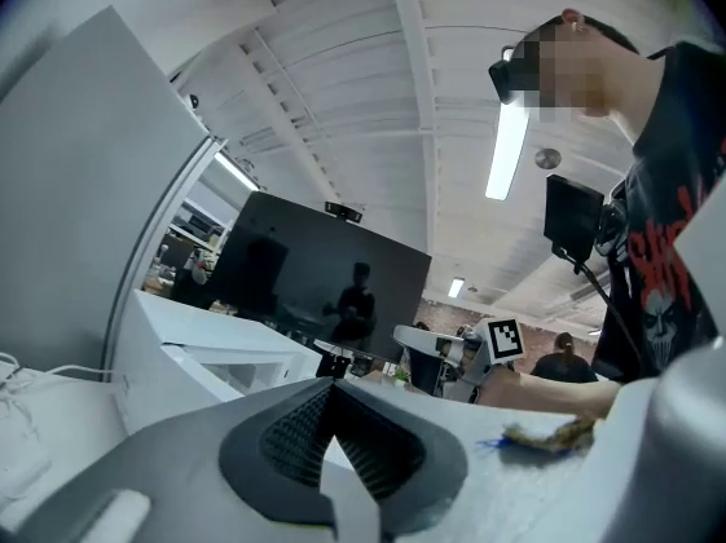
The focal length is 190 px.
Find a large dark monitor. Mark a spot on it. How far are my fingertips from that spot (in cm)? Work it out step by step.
Where the fingertips would meet: at (365, 369), depth ≈ 11.0 cm
Large dark monitor: at (304, 270), depth ≈ 108.6 cm
Ahead = object depth - fingertip depth = 108.6 - 11.0 = 97.6 cm
Right of the fingertips ≈ -27.6 cm
Down from the fingertips ≈ -10.5 cm
Total distance = √(ahead² + right² + down²) = √(97.6² + (-27.6)² + (-10.5)²) = 102.0 cm
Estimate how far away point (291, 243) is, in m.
1.098
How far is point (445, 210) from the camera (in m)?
2.460
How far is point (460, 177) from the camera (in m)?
1.884
